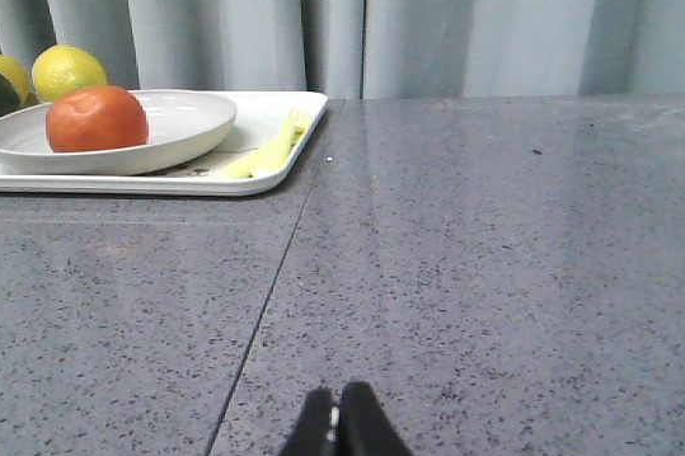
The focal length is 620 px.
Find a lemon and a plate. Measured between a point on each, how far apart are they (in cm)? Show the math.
Lemon: pixel (64, 67), depth ~ 60.1 cm
Plate: pixel (188, 121), depth ~ 58.3 cm
Difference across the image ~ 13.4 cm
Depth difference = 60.1 - 58.3 = 1.8 cm
Distance = sqrt(difference across the image**2 + depth difference**2) = sqrt(13.4**2 + 1.8**2) = 13.5 cm
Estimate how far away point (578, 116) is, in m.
0.584
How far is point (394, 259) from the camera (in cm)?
33.9
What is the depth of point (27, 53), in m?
0.715
